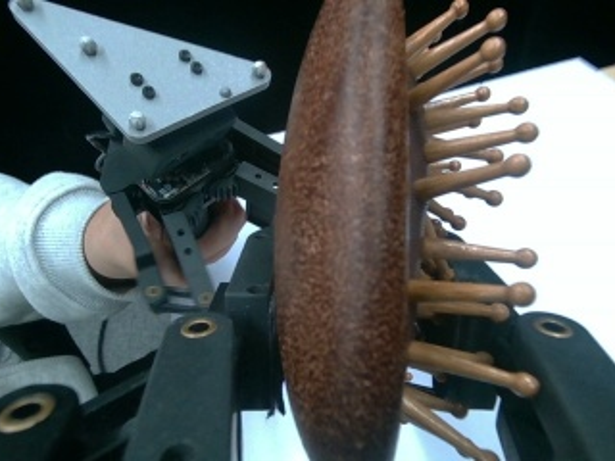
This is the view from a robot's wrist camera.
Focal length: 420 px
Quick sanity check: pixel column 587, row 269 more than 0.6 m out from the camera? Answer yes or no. no
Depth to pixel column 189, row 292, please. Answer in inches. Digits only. 7.4
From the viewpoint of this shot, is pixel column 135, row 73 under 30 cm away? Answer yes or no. yes
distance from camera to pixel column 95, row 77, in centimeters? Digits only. 16.0
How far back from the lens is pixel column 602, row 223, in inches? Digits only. 13.1
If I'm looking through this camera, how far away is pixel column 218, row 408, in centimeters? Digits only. 5.4
